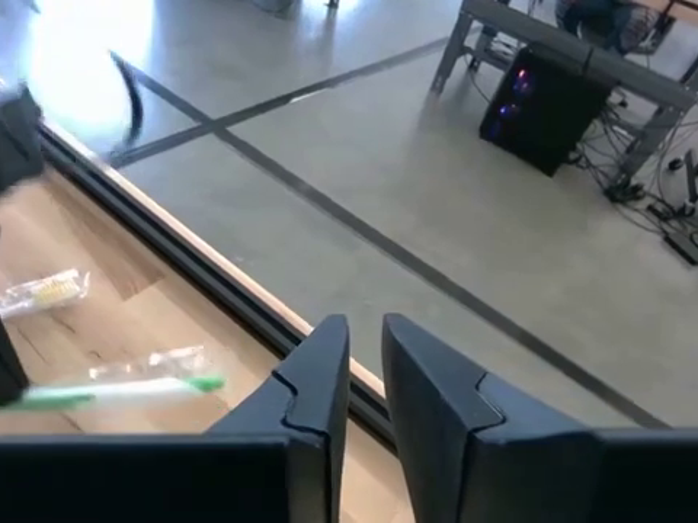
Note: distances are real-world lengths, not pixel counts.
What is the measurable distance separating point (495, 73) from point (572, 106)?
2.942 feet

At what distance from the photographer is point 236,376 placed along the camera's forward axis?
1.113 feet

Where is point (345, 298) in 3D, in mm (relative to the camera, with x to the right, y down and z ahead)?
(-14, 120, 1553)

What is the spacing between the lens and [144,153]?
1804 mm

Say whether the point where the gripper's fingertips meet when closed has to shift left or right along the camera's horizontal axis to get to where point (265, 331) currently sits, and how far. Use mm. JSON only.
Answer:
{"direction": "left", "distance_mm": 69}

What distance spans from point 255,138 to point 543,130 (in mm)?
1434

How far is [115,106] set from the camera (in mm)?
1967

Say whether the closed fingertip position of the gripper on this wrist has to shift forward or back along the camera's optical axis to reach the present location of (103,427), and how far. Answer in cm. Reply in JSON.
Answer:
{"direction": "forward", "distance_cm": 18.1}

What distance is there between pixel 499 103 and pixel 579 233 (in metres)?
0.793

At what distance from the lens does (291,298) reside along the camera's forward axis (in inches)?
58.74

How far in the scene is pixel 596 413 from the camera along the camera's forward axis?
1507 millimetres

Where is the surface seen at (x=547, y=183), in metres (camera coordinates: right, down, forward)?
(1.000, -0.393, 2.424)

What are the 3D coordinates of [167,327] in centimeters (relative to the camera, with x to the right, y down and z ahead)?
(-13.7, 5.0, 35.2)

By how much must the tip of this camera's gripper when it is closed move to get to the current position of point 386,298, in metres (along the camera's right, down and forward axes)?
(0.117, 0.106, 1.491)

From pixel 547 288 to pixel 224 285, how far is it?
5.656 feet

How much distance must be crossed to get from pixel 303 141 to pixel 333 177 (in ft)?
0.896

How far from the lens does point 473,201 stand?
2142 millimetres

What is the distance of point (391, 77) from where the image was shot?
2829 mm

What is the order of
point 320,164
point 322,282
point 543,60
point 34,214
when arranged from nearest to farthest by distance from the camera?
point 34,214 → point 322,282 → point 320,164 → point 543,60

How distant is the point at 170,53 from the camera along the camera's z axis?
240.1 cm

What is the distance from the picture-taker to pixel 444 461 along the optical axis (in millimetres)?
73

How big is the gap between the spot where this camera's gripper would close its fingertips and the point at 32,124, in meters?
0.167

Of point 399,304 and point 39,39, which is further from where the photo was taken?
point 39,39

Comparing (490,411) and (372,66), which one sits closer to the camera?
(490,411)

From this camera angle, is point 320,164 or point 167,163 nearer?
point 167,163

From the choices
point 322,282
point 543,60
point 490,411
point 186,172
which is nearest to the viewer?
point 490,411
